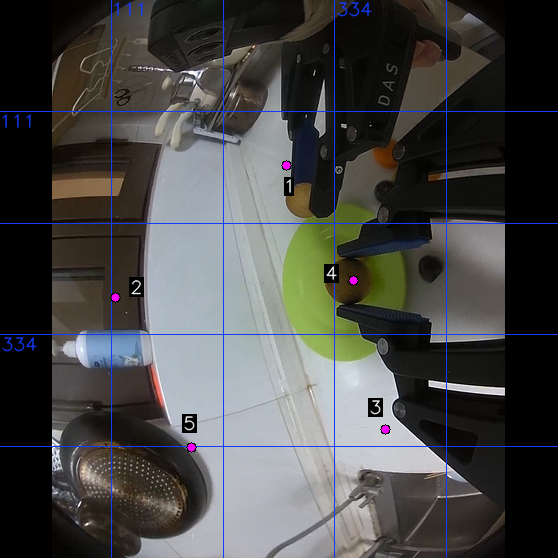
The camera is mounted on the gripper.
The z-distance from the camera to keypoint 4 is 0.105m.
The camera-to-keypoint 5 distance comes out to 0.208m.
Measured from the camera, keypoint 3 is 0.221m away.
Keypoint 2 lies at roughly 0.292m from the camera.
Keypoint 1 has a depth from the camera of 0.388m.
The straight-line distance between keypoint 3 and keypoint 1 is 0.489m.
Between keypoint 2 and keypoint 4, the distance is 0.392m.
